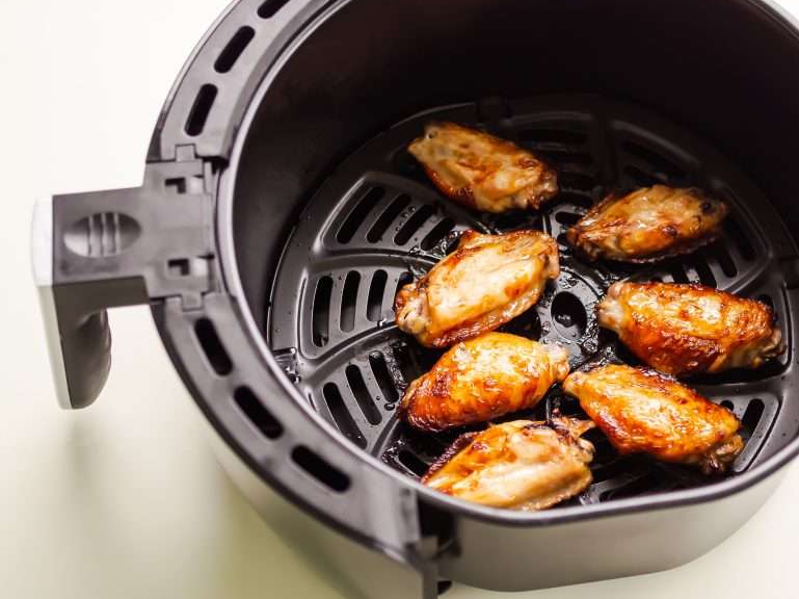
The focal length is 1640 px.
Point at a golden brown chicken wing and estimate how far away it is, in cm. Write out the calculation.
Position in the image: (690, 327)
Edges: (598, 309), (781, 343)
Size in pixels = √((781 - 598)² + (343 - 309)²) = 186 px
True size ≈ 7.1 cm
Depth = focal length × true size / size in pixels = 1640 × 7.1 / 186 = 62.6 cm
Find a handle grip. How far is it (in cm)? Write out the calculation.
Position in the image: (115, 264)
Edges: (55, 394), (191, 160)
Size in pixels = √((191 - 55)² + (394 - 160)²) = 271 px
True size ≈ 9.1 cm
Depth = focal length × true size / size in pixels = 1640 × 9.1 / 271 = 55.1 cm
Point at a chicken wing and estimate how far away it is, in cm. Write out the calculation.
Position in the image: (657, 416)
Edges: (567, 378), (740, 450)
Size in pixels = √((740 - 567)² + (450 - 378)²) = 187 px
True size ≈ 6.9 cm
Depth = focal length × true size / size in pixels = 1640 × 6.9 / 187 = 60.5 cm
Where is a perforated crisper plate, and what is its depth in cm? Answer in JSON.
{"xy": [423, 228], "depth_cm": 66.2}
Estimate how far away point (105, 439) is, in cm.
63.5
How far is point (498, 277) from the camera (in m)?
0.628
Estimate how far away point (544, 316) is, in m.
0.649
